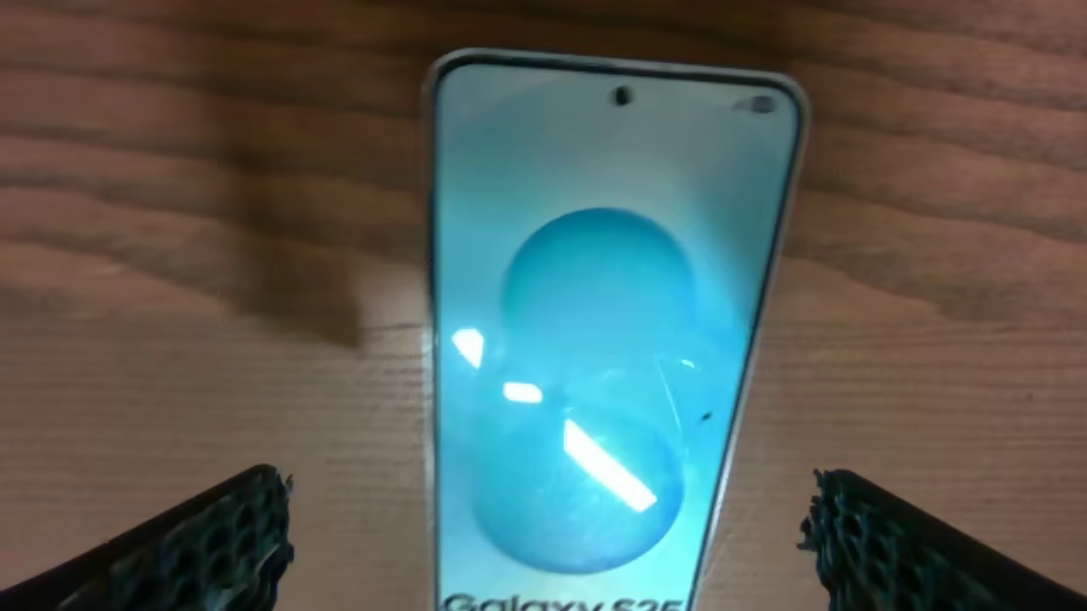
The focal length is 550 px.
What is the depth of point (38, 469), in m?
0.129
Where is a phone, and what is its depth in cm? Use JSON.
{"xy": [613, 162], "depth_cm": 10.2}
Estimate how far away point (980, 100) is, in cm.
11.0
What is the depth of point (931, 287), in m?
0.125
